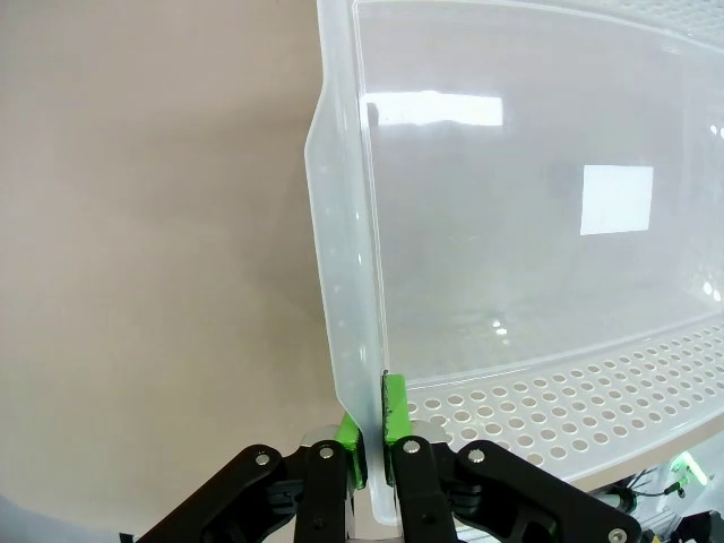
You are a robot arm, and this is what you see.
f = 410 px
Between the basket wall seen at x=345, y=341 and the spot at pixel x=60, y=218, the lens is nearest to the basket wall seen at x=345, y=341.
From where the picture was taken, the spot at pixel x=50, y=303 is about 20.4 cm away.
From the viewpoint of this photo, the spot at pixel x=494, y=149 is 18.2 cm away.
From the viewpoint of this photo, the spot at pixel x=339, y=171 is 9.9 cm away.
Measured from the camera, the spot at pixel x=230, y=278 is 20.8 cm away.
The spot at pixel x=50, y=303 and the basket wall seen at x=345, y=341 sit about 21.2 cm from each other.
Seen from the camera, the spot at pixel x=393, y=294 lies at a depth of 20.4 cm.
